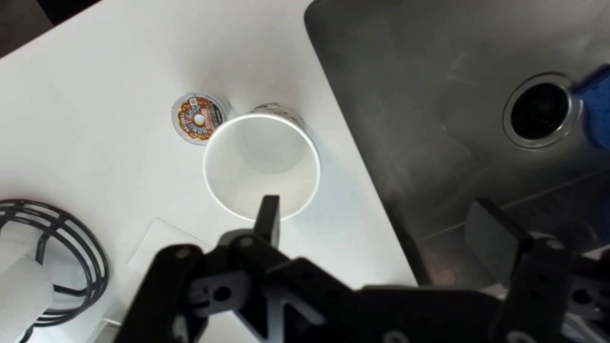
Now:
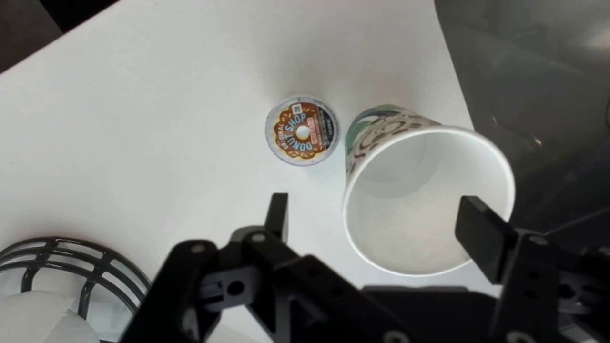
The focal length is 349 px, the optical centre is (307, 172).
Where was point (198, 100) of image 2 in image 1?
[132, 94]
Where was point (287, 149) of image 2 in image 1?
[188, 132]
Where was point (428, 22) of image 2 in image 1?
[302, 42]
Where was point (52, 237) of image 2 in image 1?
[19, 199]
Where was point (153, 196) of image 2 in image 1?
[98, 168]
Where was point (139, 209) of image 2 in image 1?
[88, 179]
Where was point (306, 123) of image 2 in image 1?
[200, 112]
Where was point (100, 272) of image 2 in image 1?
[55, 228]
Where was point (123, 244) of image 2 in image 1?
[75, 207]
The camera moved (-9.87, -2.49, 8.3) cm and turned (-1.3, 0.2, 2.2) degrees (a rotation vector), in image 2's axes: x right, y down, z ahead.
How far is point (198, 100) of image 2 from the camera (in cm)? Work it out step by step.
Match in image 1: (132, 94)
Lens distortion: small
Without the rotation = (132, 94) rotated by (1.3, -0.2, -2.2) degrees = (127, 92)
Parallax in x = 127 - 198 = -71 px
Pixels from centre = 127 - 307 = -180 px
Depth = (focal length · move right - pixels from centre · move ahead) / parallax = (349 · (-9.87) - (-180) · 8.3) / (-71) = (-3444.63 - (-1494)) / (-71) = -1950.63 / (-71) = 27.5 cm
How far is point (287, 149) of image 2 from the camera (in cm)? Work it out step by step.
Match in image 1: (188, 132)
Lens distortion: small
Without the rotation = (188, 132) rotated by (1.3, -0.2, -2.2) degrees = (185, 129)
Parallax in x = 185 - 287 = -102 px
Pixels from centre = 185 - 307 = -122 px
Depth = (focal length · move right - pixels from centre · move ahead) / parallax = (349 · (-9.87) - (-122) · 8.3) / (-102) = (-3444.63 - (-1012.6)) / (-102) = -2432.03 / (-102) = 23.8 cm
